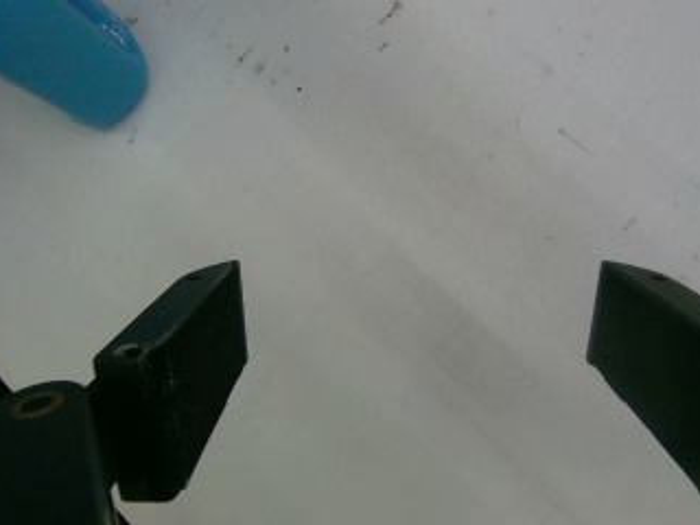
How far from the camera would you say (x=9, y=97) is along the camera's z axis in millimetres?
243

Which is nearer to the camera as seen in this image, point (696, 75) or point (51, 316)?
point (696, 75)

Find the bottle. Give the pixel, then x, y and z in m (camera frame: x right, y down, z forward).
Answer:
(64, 49), at (-0.105, -0.079, 0.179)

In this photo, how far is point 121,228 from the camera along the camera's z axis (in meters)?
0.220

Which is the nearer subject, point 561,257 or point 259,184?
point 561,257

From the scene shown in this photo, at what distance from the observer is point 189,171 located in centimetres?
21.7

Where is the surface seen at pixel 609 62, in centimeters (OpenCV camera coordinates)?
(10.5, -8.1, 18.6)

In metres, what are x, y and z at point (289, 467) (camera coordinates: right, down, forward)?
(-0.024, 0.081, 0.189)

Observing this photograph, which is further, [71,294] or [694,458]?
[71,294]

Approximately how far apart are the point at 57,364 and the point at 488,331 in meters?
0.188

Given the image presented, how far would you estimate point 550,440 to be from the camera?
0.171 metres

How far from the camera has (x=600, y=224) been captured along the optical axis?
0.178 m

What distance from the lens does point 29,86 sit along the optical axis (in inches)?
7.33

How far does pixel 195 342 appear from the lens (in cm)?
8.0

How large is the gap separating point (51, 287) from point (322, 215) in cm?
13.1

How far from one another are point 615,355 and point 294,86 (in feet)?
0.568

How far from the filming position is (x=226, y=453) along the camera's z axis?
195 millimetres

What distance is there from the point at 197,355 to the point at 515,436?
0.137 metres
